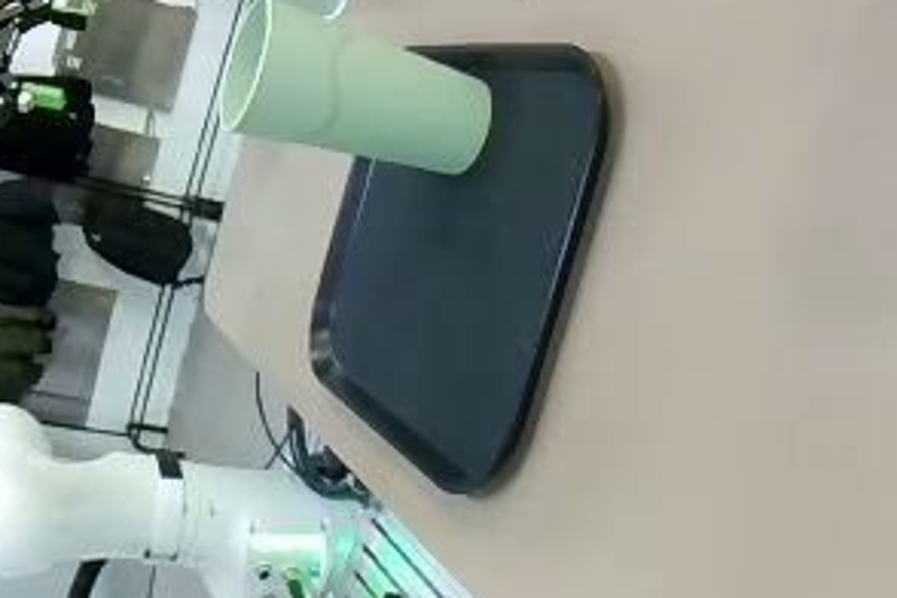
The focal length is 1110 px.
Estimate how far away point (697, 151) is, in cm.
51.1
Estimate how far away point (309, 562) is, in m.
1.119
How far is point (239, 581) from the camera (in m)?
1.118
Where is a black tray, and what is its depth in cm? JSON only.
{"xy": [450, 270], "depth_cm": 71.2}
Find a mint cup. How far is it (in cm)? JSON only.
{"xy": [312, 80], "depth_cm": 63.0}
